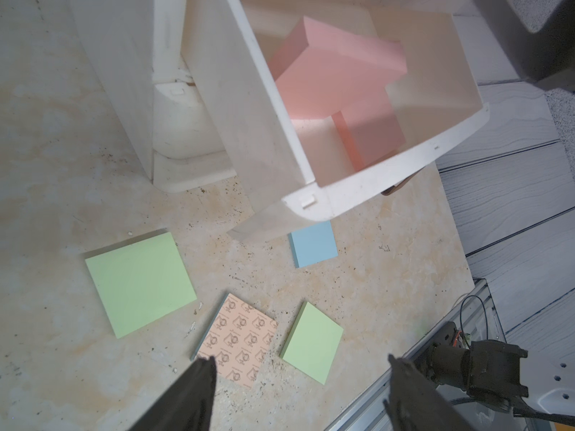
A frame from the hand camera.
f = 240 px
what is distance of the spot at (510, 138) to the camera
(in centimeters) Answer in a sentence.
Seen from the camera, the spot at (510, 138) lies at a depth of 54.1 centimeters.

how much deeper in the frame is the spot at (395, 273) than the spot at (440, 91)
(in centimeters) Answer in a sentence.
The spot at (395, 273) sits deeper in the scene than the spot at (440, 91), by 21.4 centimeters.

which is nearer, the spot at (216, 326) or the spot at (480, 315)
Answer in a sentence.
The spot at (216, 326) and the spot at (480, 315) differ in depth, and the closer of them is the spot at (216, 326).

How far is the spot at (51, 362) from where the picture was taken? (in centimeters) Answer in a sentence.
The estimated depth of the spot at (51, 362) from the camera is 20.7 centimeters.

Measure how far the spot at (480, 315) and the spot at (216, 326) are from each other. (in centimeters) Answer in a sentence.
distance from the spot at (480, 315) to the spot at (216, 326) is roughly 64.1 centimeters

what is distance of the spot at (117, 338) to the camera
(in centimeters) Answer in a sentence.
The spot at (117, 338) is at a depth of 23.2 centimeters.

